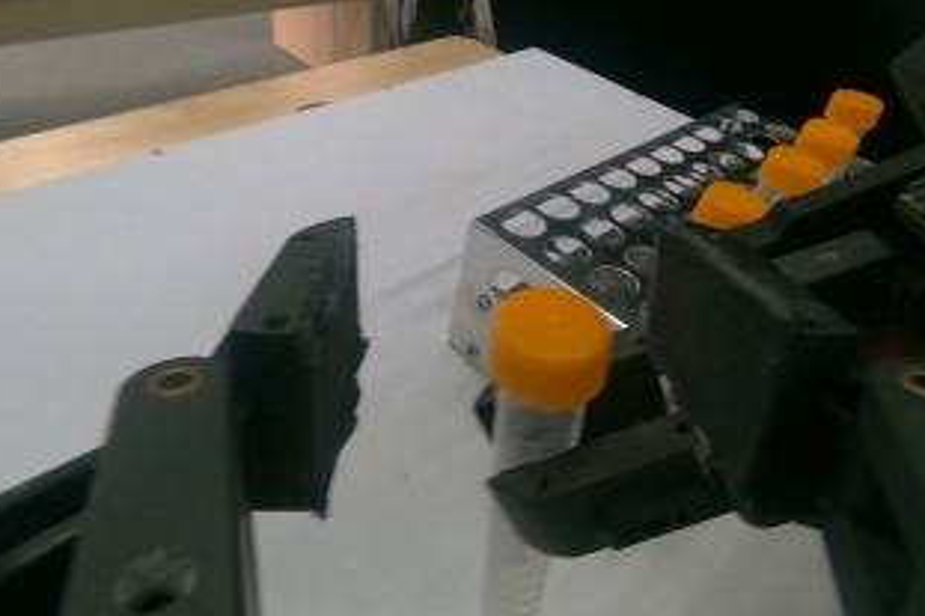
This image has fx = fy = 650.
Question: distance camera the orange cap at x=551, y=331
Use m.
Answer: 0.111 m, roughly.

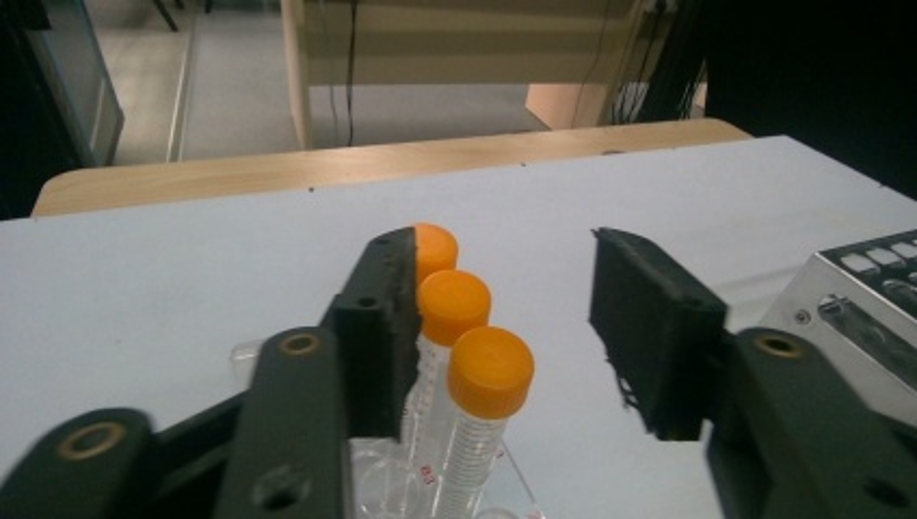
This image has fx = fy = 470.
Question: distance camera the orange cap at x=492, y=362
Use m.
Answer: 0.112 m, roughly.

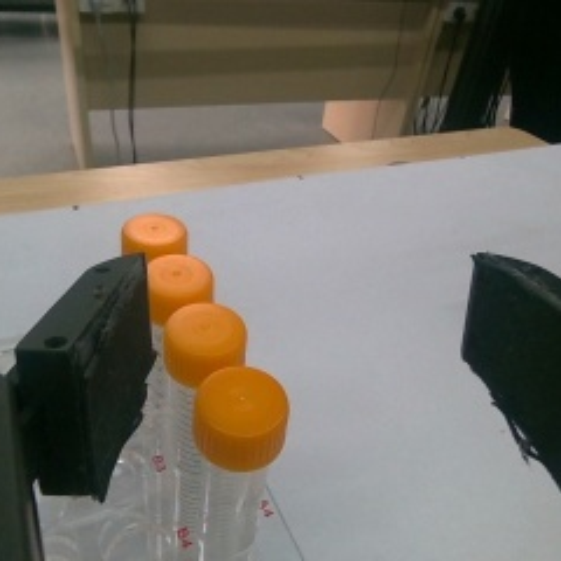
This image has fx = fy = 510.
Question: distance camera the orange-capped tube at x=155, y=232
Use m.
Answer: 0.156 m, roughly.

